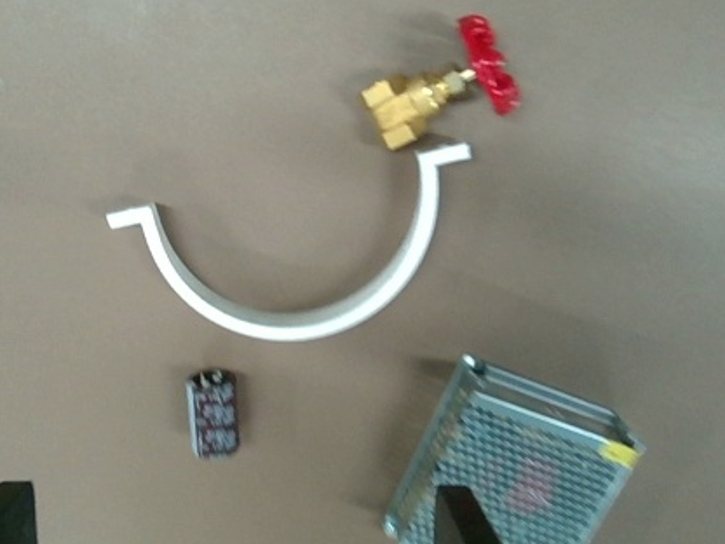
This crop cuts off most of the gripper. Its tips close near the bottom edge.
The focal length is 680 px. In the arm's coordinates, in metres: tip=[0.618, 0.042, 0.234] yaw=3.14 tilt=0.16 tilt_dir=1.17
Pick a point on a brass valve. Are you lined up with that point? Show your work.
Brass valve: at (401, 102)
Going straight down, the gripper lands at: (284, 276)
Error right in the image ≈ 0.063 m
Error up in the image ≈ 0.098 m
Image right, in the arm's axes = (cos(yaw), sin(yaw)) = (cos(3.14), sin(3.14)) = (-1.000, 0.002)
Image up, in the arm's axes = (-sin(yaw), cos(yaw)) = (-0.002, -1.000)
Move = error right * image right + error up * image up = 0.063 * (-1.000, 0.002) + 0.098 * (-0.002, -1.000) = (-0.063, -0.098) m
Target = tip + move = (0.618, 0.042) + (-0.063, -0.098) = (0.555, -0.056) m
Length of the move = sqrt((-0.063)^2 + (-0.098)^2) = 0.117 m
Lined up (within 0.02 m)? 0.117 >= 0.02, so no
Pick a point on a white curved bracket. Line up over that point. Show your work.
White curved bracket: at (328, 319)
Going straight down, the gripper lands at: (284, 276)
Error right in the image ≈ 0.026 m
Error up in the image ≈ -0.021 m
Image right, in the arm's axes = (cos(yaw), sin(yaw)) = (cos(3.14), sin(3.14)) = (-1.000, 0.002)
Image up, in the arm's axes = (-sin(yaw), cos(yaw)) = (-0.002, -1.000)
Move = error right * image right + error up * image up = 0.026 * (-1.000, 0.002) + (-0.021) * (-0.002, -1.000) = (-0.026, 0.021) m
Target = tip + move = (0.618, 0.042) + (-0.026, 0.021) = (0.592, 0.063) m
Length of the move = sqrt((-0.026)^2 + 0.021^2) = 0.033 m
Lined up already (within 0.02 m)? 0.033 >= 0.02, so no
